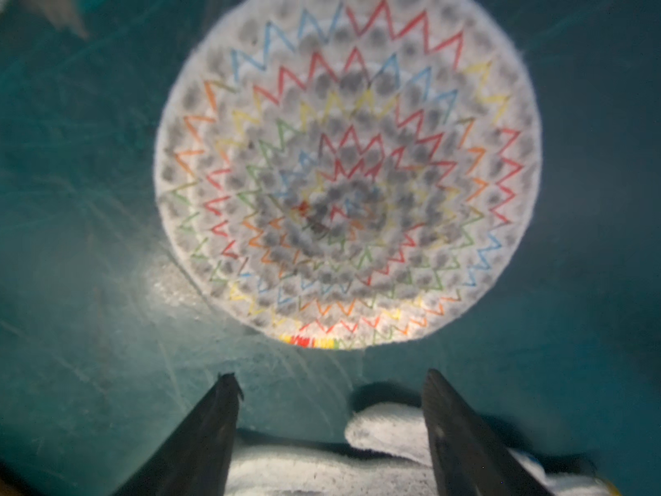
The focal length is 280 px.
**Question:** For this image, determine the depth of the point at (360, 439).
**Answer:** 13.0 cm

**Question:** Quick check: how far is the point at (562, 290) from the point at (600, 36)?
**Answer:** 7.7 cm

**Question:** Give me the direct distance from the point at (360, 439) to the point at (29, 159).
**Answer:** 15.2 cm

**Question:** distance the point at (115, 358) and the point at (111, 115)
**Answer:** 9.0 cm

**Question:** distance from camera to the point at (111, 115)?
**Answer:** 7.0 cm

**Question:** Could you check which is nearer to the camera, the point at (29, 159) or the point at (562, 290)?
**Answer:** the point at (29, 159)

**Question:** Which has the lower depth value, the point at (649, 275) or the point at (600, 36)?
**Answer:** the point at (600, 36)

